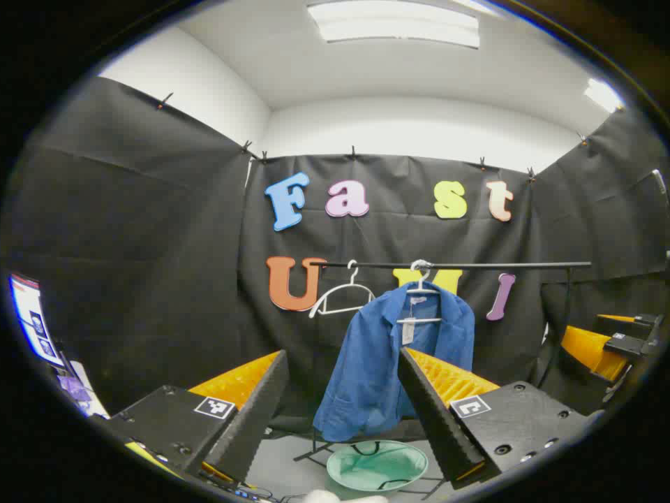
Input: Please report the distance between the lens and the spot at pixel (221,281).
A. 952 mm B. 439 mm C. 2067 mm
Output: A.
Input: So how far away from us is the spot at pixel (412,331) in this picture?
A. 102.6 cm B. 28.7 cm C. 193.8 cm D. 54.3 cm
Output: D.
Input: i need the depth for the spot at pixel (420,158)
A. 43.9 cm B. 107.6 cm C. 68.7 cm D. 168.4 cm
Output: B.
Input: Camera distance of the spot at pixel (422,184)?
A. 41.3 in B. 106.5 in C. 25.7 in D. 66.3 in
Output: A.
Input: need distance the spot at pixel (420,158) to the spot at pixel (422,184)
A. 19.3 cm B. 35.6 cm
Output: A.
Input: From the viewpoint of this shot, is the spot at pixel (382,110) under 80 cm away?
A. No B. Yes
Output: A.
